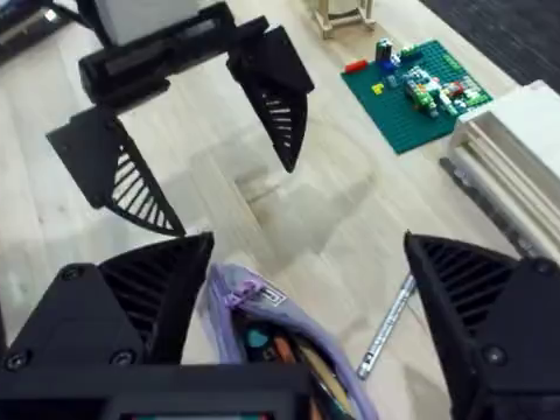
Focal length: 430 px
Depth estimate for the green brick plate at <422, 88>, please. Use a full sentence.
=> The range from the camera to the green brick plate at <422, 88> is 21.5 in.
Range to the point at <450, 70>? Use a full sentence.
=> The depth of the point at <450, 70> is 23.1 in.
If I drew a straight line from the green brick plate at <422, 88> to the point at <491, 79>, how long would it be? Use a full sentence.
=> The green brick plate at <422, 88> and the point at <491, 79> sit about 4.6 in from each other.
Using depth, how far is the point at <380, 363> from the point at <450, 70>? Use a full sentence.
=> Measured in 3D, the distance from the point at <380, 363> to the point at <450, 70> is 16.4 in.
Which is closer: the point at <553, 396>, the point at <380, 363>? Use a full sentence.
=> Of the point at <553, 396> and the point at <380, 363>, the shallower in depth is the point at <553, 396>.
From where this photo was taken, how far away is the point at <210, 22>? Use a full sentence.
=> The distance between the lens and the point at <210, 22> is 11.0 in.
In this photo, does the point at <491, 79> lie less than 30 in from the point the shot was taken from? Reply YES or NO.
=> YES
Report the depth value at the point at <147, 393>. Use a full sentence.
=> From where the picture was taken, the point at <147, 393> is about 4.5 in away.
